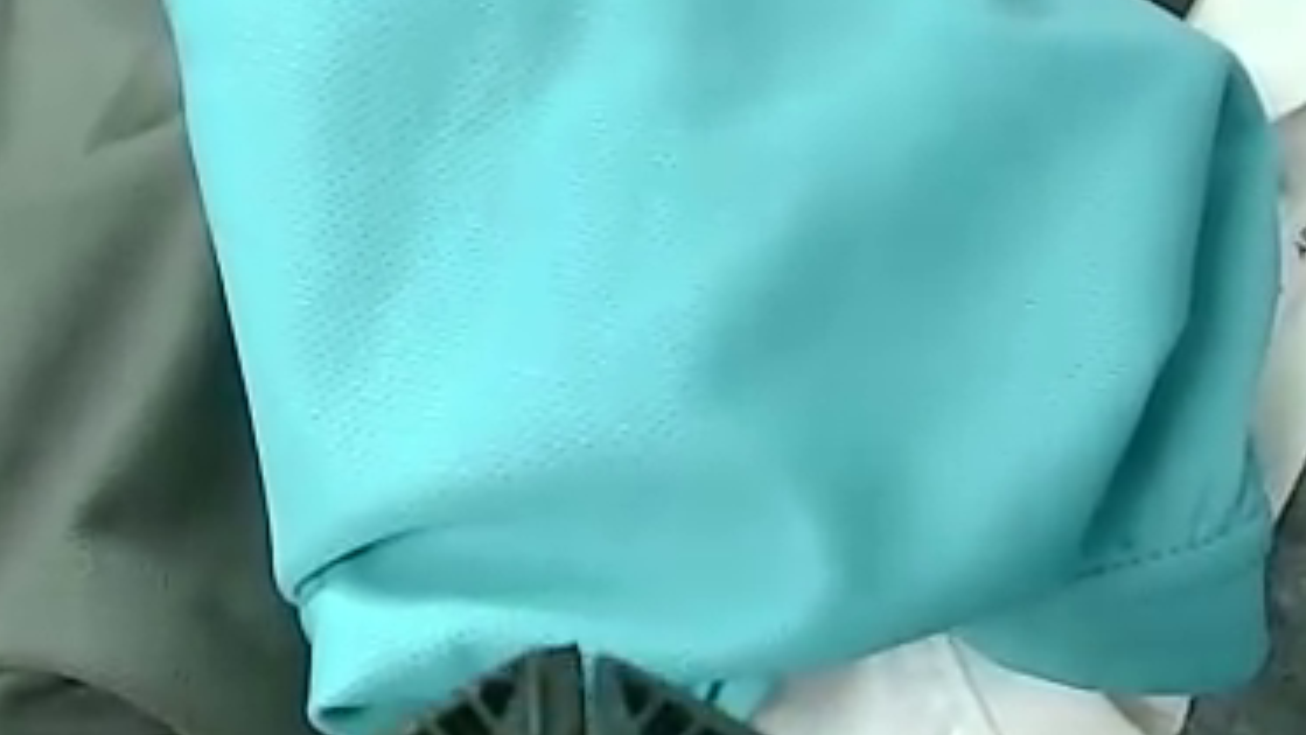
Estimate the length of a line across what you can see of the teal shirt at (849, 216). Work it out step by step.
Actual size ≈ 15.7 cm
Edges: (218, 251), (1274, 193)
Apparent size = √((1274 - 218)² + (251 - 193)²) = 1058 px
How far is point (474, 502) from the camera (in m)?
0.205
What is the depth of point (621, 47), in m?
0.215
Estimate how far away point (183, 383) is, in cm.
23.2
